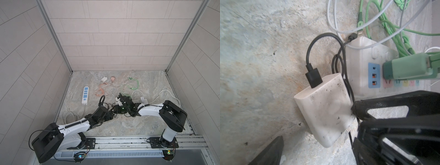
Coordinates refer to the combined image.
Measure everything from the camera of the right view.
Is the white charger seen at 323,110 less than 0.05 meters away from the gripper tips or not? Answer yes or no. -> Yes
Is the gap between the fingertips and the power strip seen at 359,68 smaller than 0.2 meters? Answer yes or no. -> Yes
